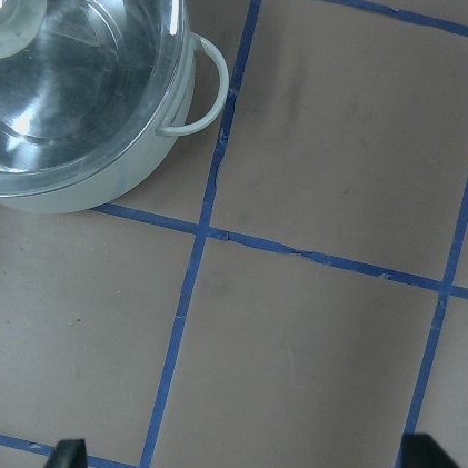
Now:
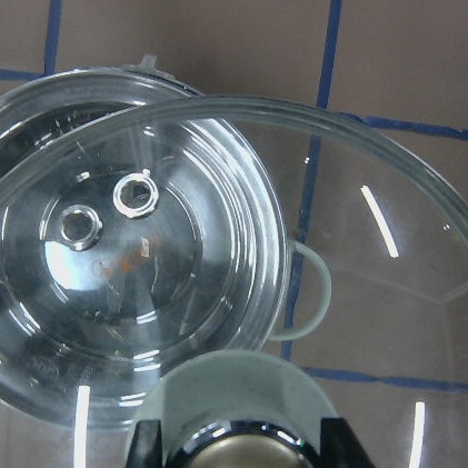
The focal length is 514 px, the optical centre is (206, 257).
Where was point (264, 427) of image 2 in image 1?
out of view
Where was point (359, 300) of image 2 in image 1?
[285, 168]
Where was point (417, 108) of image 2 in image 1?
out of view
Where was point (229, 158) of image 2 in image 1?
out of view
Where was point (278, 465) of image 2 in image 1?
out of view
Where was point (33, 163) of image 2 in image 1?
out of view
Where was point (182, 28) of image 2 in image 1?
out of view
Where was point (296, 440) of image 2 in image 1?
out of view
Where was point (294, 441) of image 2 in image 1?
out of view
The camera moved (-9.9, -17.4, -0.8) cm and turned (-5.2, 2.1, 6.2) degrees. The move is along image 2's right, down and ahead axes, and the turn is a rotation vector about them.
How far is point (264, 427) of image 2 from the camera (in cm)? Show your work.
Same point in image 1: out of view, so can't triangulate
Estimated depth ≈ 14.3 cm
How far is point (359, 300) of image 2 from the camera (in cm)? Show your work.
Same point in image 1: (285, 168)
Lens distortion: small
Corrected for the turn = (285, 168) rotated by (5.2, -2.1, -6.2) degrees = (255, 112)
Disparity in y = 112 - 300 = -188 px
Pixels from centre = 112 - 257 = -145 px
Depth = (focal length * move down - pixels from centre * move ahead) / disparity = (514 * (-17.4) - (-145) * (-0.8)) / (-188) = (-8943.6 - 116) / (-188) = -9059.6 / (-188) = 48.2 cm
